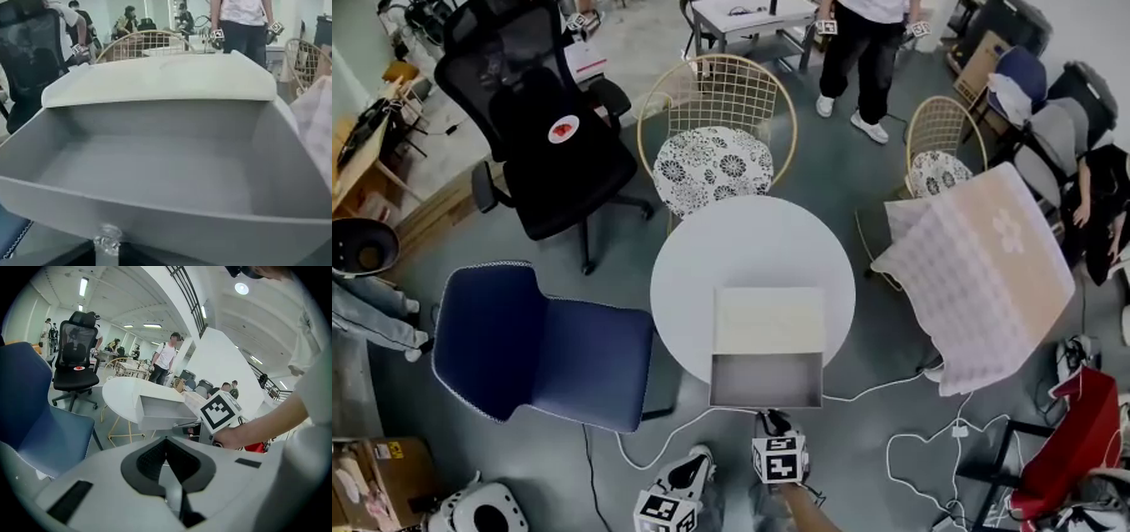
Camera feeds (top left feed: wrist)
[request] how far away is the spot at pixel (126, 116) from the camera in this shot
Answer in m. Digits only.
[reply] 0.197
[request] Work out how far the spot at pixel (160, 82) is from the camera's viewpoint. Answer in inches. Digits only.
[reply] 7.0
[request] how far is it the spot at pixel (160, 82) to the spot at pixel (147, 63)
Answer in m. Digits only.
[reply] 0.091
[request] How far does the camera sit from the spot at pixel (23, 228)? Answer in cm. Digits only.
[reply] 30.8
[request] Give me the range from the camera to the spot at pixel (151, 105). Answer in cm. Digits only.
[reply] 18.9
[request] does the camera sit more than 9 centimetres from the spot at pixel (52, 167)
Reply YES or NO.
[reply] YES
